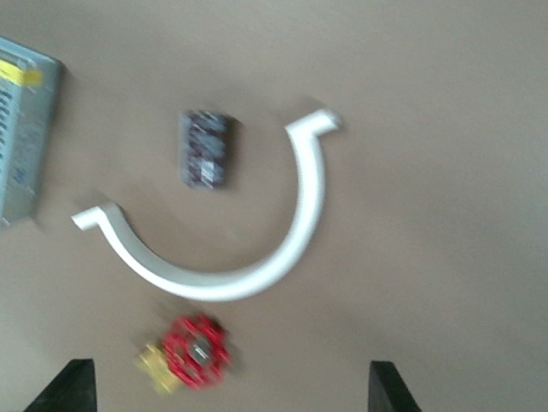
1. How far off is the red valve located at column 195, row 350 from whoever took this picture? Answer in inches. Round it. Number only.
13
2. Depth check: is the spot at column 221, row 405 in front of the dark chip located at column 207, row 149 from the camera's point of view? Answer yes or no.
No.
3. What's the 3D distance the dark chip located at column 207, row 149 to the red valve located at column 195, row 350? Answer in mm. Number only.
144
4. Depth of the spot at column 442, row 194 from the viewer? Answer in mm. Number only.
293
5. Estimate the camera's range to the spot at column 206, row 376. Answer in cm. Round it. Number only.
33
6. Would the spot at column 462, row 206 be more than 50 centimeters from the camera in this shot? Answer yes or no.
No.
